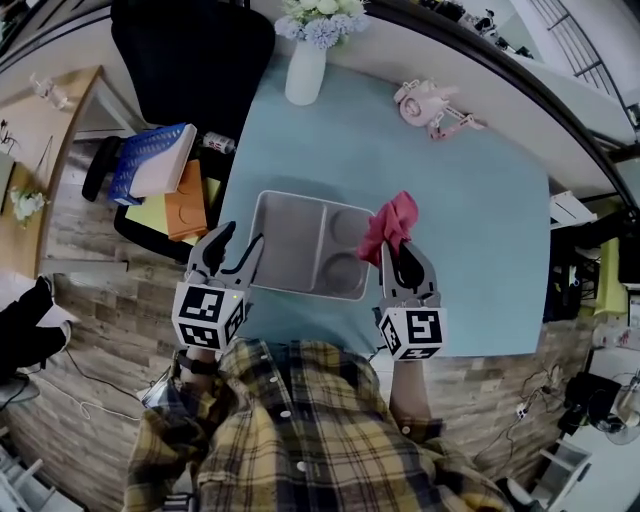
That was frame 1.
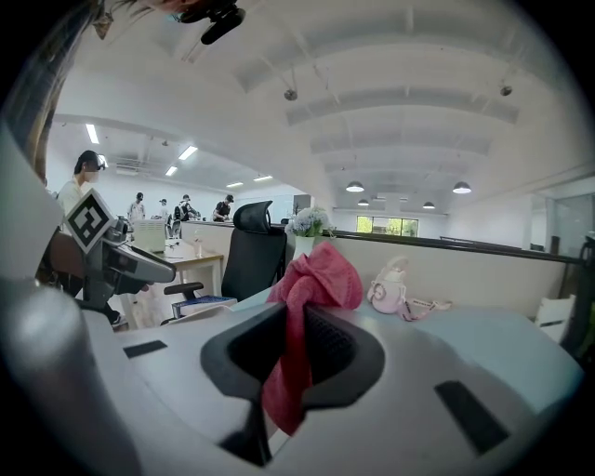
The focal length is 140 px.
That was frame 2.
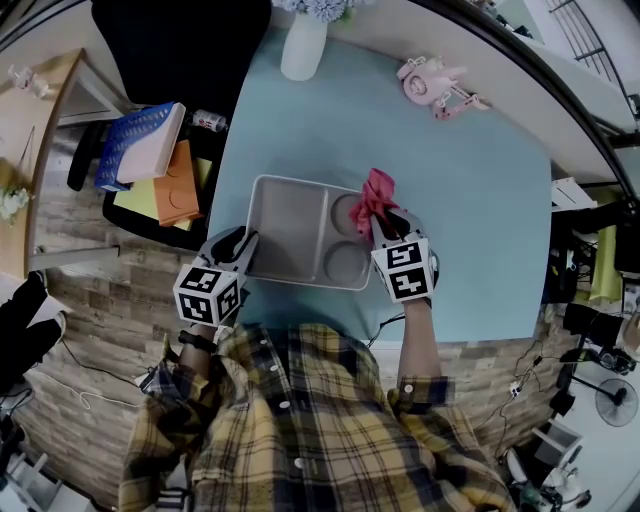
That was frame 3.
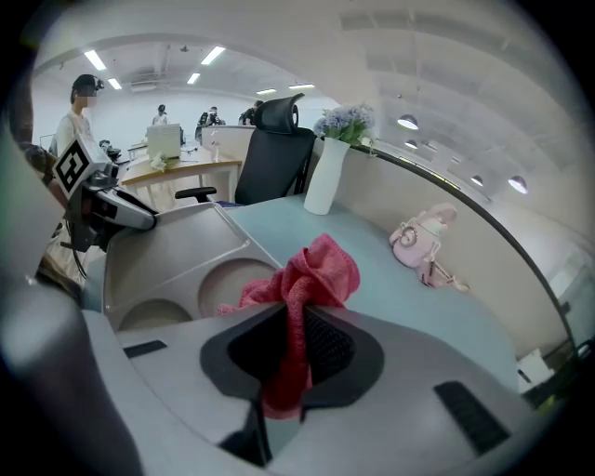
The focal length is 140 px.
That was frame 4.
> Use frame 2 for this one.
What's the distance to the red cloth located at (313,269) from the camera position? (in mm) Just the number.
109
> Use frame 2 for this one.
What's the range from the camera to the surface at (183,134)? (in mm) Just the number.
1422
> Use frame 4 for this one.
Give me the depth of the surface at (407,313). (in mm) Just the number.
222
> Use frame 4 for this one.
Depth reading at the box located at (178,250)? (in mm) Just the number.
155
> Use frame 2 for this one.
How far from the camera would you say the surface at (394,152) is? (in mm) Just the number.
3053
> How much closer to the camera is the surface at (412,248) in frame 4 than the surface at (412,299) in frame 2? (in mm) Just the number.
135
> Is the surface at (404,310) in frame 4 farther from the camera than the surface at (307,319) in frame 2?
Yes
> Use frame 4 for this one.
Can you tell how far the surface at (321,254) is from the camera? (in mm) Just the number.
122
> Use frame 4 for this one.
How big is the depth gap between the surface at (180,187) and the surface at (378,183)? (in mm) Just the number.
1510
